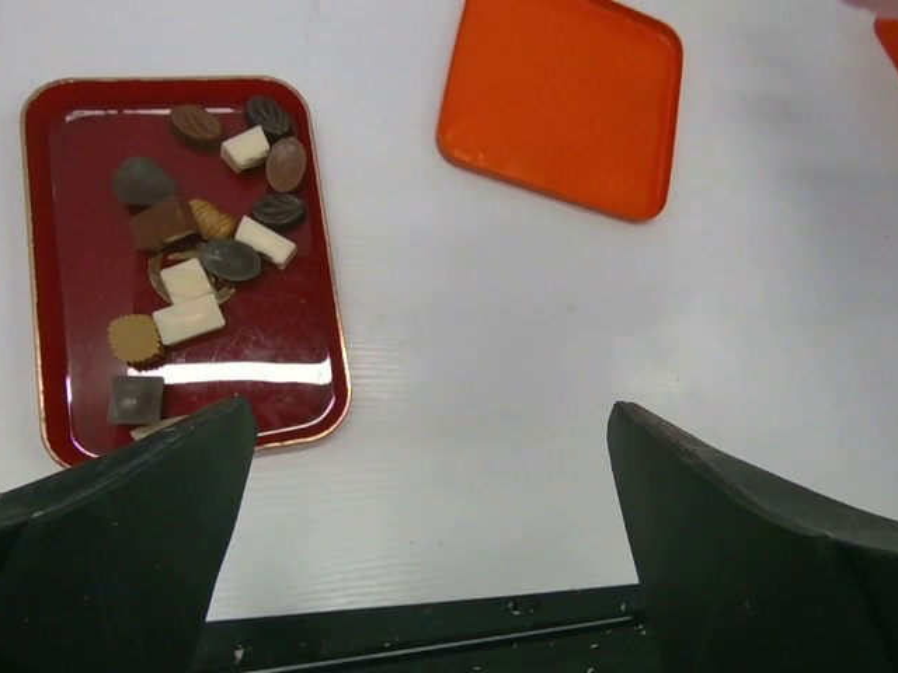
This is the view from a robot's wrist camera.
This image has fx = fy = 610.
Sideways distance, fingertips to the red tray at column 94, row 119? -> left by 0.223 m
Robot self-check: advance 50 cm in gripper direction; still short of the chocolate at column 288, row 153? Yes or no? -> no
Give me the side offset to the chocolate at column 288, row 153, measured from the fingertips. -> left by 0.102 m
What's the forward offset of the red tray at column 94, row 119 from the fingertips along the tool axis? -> approximately 0.264 m
